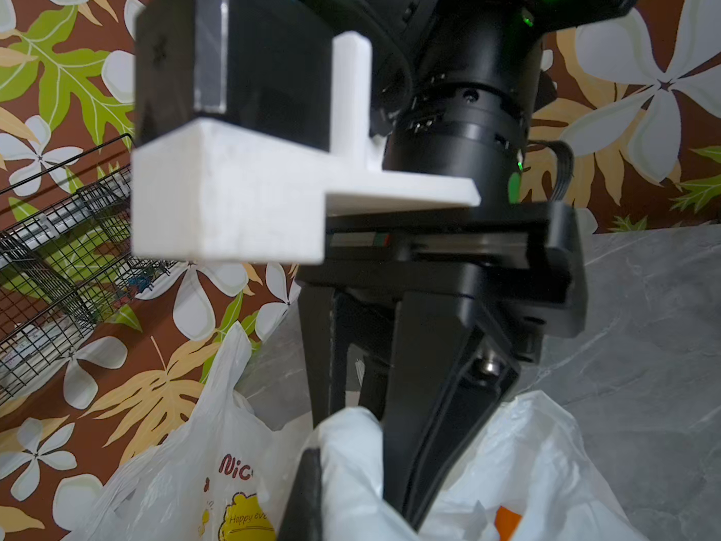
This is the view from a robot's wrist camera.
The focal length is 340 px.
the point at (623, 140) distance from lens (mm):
590
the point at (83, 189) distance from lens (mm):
434
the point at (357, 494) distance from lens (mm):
75
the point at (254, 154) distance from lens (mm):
60
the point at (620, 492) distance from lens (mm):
338
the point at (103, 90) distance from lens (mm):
496
